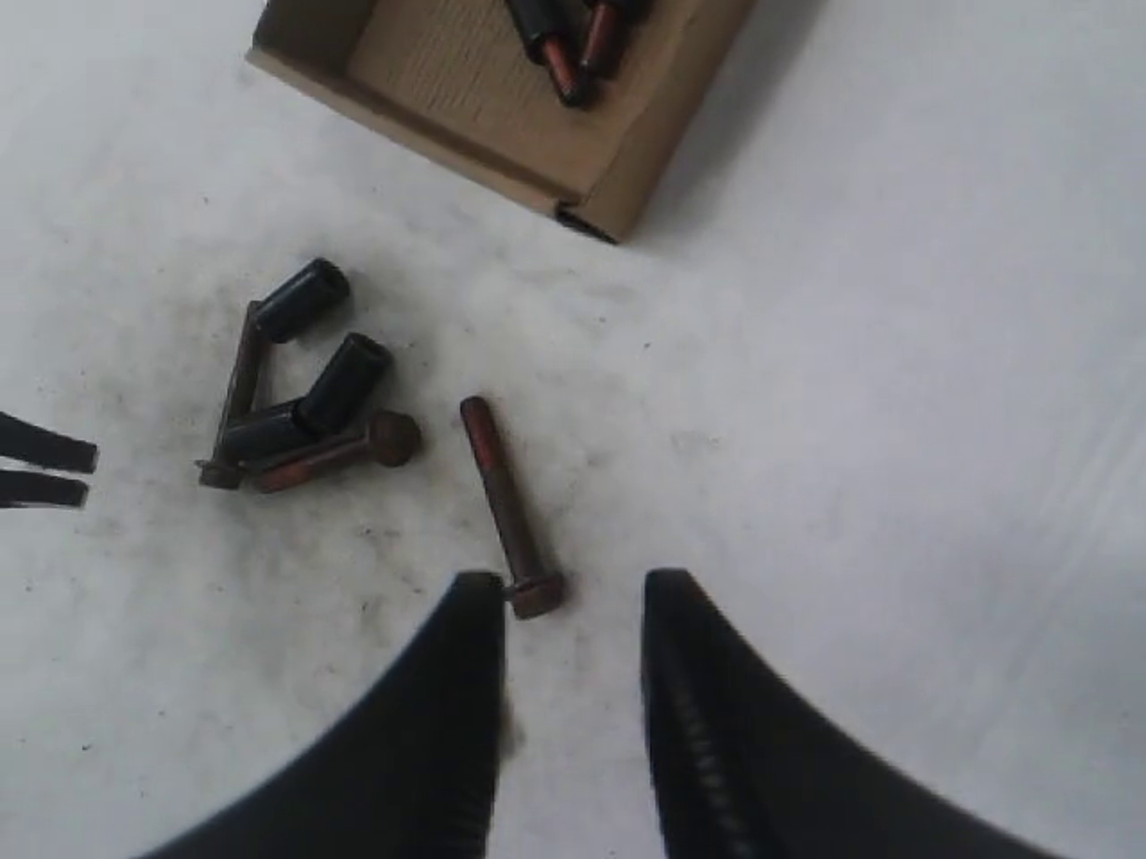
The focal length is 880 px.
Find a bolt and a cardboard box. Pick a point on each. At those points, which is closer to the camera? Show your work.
Bolt: at (534, 591), depth ≈ 26.6 cm
Cardboard box: at (436, 72), depth ≈ 32.6 cm
Comparison: 26.6 < 32.6
Closer: bolt
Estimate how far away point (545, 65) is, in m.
0.30
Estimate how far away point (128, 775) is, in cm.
35.2
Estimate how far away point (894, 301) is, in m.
0.24
